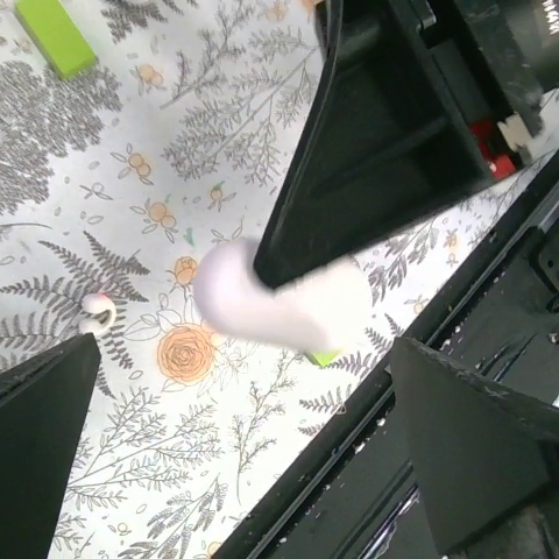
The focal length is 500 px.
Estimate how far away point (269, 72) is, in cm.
36.4
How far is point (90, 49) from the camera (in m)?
0.315
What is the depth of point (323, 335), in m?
0.180
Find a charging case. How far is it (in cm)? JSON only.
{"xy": [318, 317], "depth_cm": 17.7}
